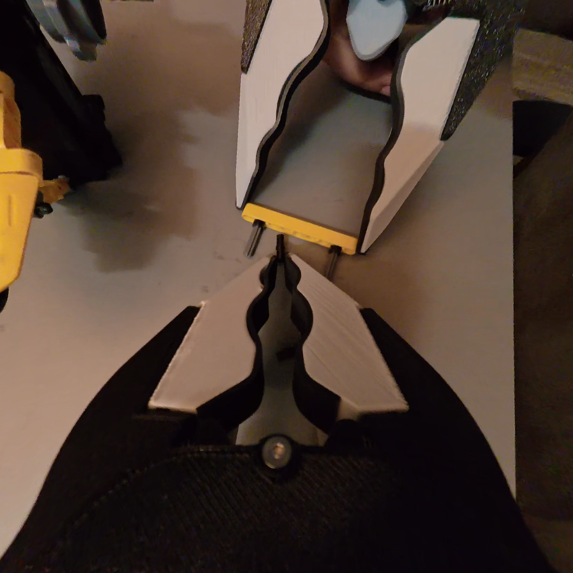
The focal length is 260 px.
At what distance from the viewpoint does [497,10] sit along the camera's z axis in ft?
0.328

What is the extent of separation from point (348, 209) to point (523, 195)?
12.5 cm

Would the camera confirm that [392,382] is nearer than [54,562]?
No

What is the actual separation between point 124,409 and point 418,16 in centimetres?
17.8

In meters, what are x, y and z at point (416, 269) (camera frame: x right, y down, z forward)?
(0.082, -0.011, 0.169)

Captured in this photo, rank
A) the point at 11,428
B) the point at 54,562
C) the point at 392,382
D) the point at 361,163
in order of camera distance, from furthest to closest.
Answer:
the point at 361,163 → the point at 11,428 → the point at 392,382 → the point at 54,562

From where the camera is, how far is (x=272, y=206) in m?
0.167

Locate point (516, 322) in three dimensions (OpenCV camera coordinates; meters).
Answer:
(0.142, 0.022, 0.167)

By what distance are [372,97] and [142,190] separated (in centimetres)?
17.8

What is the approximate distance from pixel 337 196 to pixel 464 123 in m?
0.125

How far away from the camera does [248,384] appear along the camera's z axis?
0.227 feet

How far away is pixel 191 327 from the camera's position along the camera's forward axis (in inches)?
3.42

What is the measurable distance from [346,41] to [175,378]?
19.4 centimetres

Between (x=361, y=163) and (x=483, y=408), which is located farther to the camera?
(x=361, y=163)

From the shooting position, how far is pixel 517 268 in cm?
17.6

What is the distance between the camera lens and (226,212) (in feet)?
0.533

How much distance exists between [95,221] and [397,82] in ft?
0.559

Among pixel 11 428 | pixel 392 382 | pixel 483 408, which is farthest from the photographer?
pixel 483 408

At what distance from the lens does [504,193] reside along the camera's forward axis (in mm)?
192

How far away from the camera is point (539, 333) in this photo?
0.151 m

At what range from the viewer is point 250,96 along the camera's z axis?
12.7 centimetres

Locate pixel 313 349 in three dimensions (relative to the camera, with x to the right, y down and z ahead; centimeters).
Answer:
(0.8, 1.9, 8.0)
